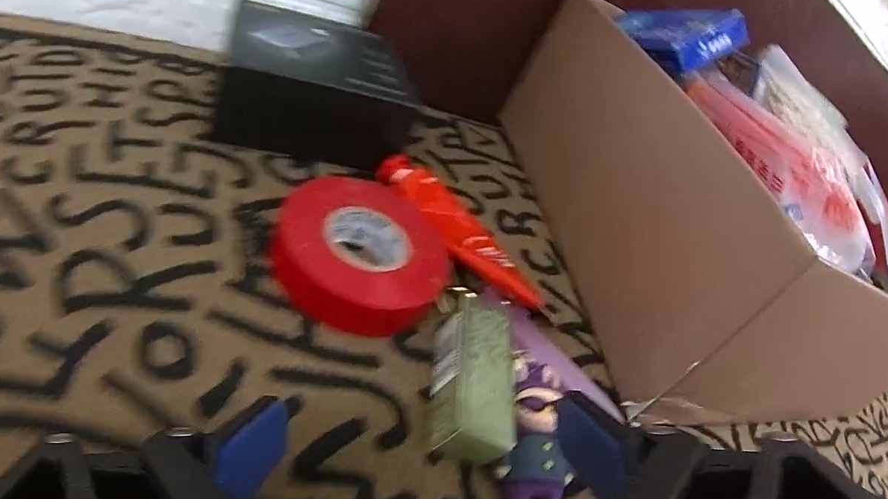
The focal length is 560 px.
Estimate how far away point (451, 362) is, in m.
0.20
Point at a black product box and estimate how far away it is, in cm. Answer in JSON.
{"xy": [310, 88], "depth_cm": 24.6}
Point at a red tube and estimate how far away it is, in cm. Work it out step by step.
Location: (463, 233)
Edges: (388, 158), (533, 308)
Apparent span = sqrt((533 - 388)^2 + (308 - 158)^2) = 209 px
Physical span ≈ 10.2 cm
Depth = focal length * physical span / apparent span = 560 * 10.2 / 209 = 27.3 cm
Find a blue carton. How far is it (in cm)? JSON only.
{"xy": [683, 41], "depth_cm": 24.9}
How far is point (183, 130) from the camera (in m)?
0.25
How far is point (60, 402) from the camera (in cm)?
14.0
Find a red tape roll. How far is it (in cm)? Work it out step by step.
Location: (359, 259)
Edges: (277, 227), (443, 287)
Apparent span = sqrt((443 - 277)^2 + (287 - 227)^2) = 177 px
Physical span ≈ 7.0 cm
Depth = focal length * physical span / apparent span = 560 * 7.0 / 177 = 22.1 cm
